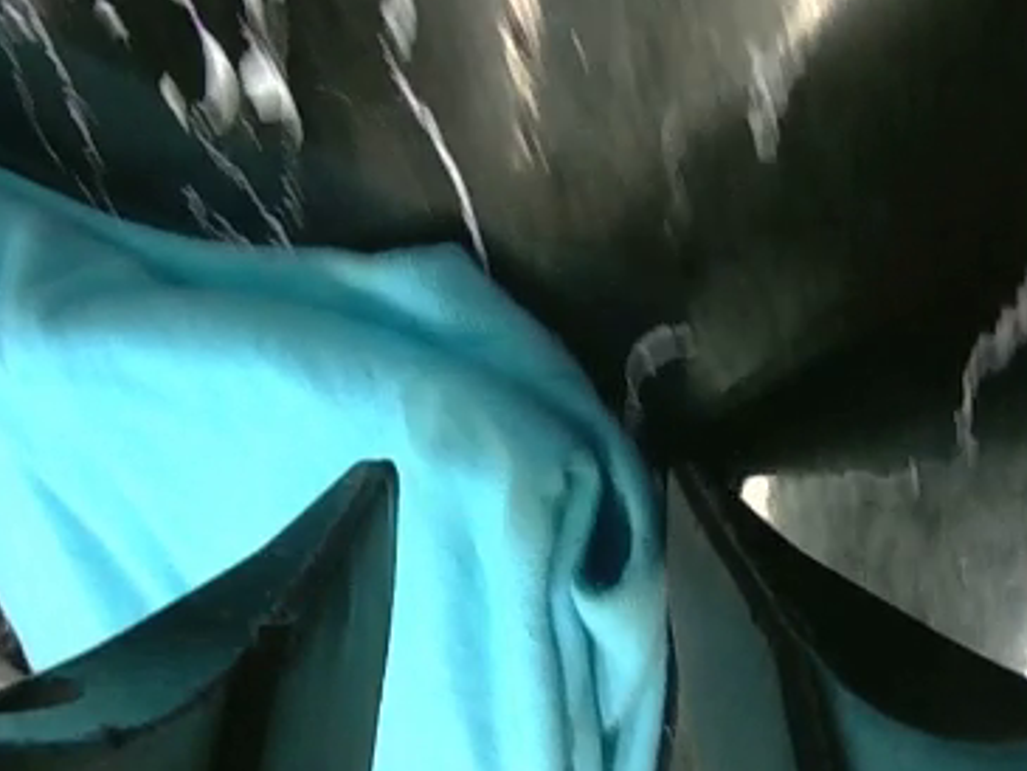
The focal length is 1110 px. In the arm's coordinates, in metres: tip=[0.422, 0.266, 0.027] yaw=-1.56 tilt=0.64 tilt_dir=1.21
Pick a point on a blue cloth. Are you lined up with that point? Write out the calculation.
Blue cloth: at (125, 400)
Spot straight below the gripper: (527, 487)
Gap right in the picture: about -0.073 m
Gap up in the picture: about -0.012 m (as if seen from straight overhead; perspective puts the point's pixel above the landing spot)
Picture right, in the arm's axes = (cos(yaw), sin(yaw)) = (cos(-1.56), sin(-1.56)) = (0.011, -1.000)
Picture up, in the arm's axes = (-sin(yaw), cos(yaw)) = (1.000, 0.011)
Move = gap right * picture right + gap up * picture up = -0.073 * (0.011, -1.000) + (-0.012) * (1.000, 0.011) = (-0.013, 0.073) m
New position = tip + move = (0.422, 0.266) + (-0.013, 0.073) = (0.409, 0.339) m
Length of the move = sqrt((-0.013)^2 + 0.073^2) = 0.074 m
Lined up (within 0.02 m)? 0.074 >= 0.02, so no
